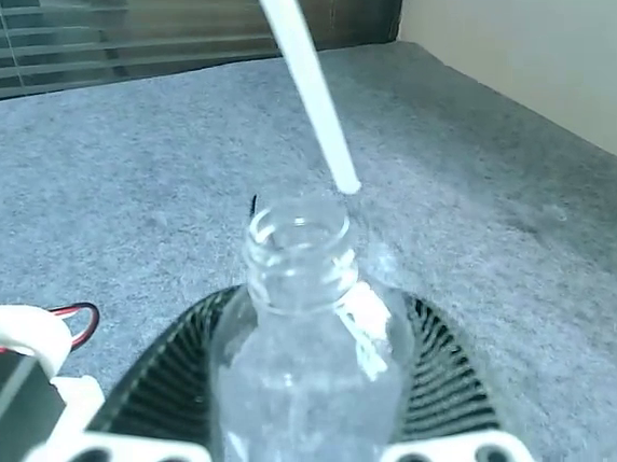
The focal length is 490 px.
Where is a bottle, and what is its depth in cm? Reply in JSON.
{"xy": [312, 344], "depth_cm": 10.2}
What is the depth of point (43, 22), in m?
0.58
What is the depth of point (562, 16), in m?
0.53
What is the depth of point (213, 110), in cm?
54.3
